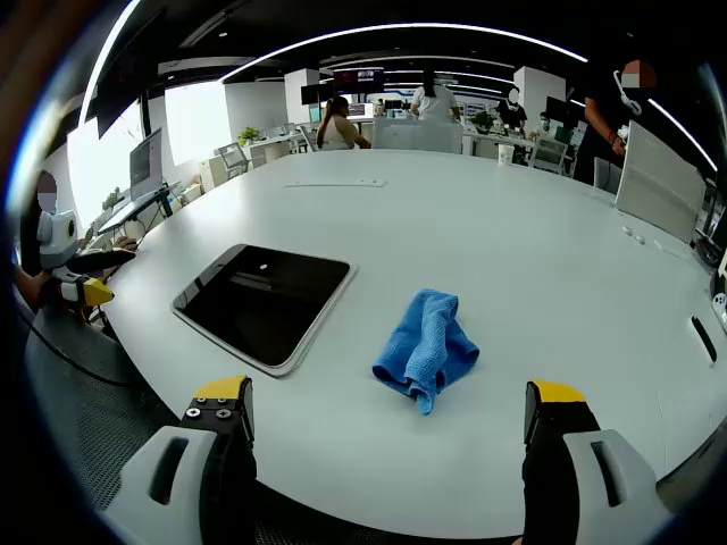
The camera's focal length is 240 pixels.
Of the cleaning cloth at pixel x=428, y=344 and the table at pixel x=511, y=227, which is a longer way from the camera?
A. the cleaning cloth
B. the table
B. the table
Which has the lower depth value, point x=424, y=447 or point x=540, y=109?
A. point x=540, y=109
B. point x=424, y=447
B. point x=424, y=447
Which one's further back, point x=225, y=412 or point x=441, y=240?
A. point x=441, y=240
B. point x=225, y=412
A. point x=441, y=240
